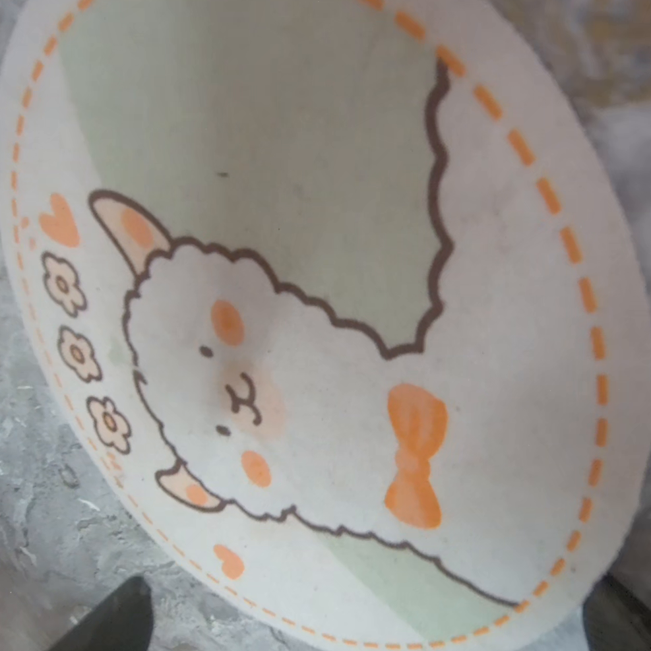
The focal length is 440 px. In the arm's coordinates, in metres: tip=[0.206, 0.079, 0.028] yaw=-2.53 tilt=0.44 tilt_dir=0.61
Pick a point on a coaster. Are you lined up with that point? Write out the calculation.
Coaster: pixel (320, 251)
Spot straight below the gripper: (413, 530)
Gap right in the image ≈ -0.024 m
Gap up in the image ≈ 0.063 m
Image right, in the arm's axes = (cos(yaw), sin(yaw)) = (cos(-2.53), sin(-2.53)) = (-0.819, -0.574)
Image up, in the arm's axes = (-sin(yaw), cos(yaw)) = (0.574, -0.819)
Move = gap right * image right + gap up * image up = -0.024 * (-0.819, -0.574) + 0.063 * (0.574, -0.819) = (0.056, -0.038) m
Goal = tip + move = (0.206, 0.079) + (0.056, -0.038) = (0.262, 0.041) m
Distance to move = sqrt(0.056^2 + (-0.038)^2) = 0.068 m
Lined up (within 0.02 m)? 0.068 >= 0.02, so no
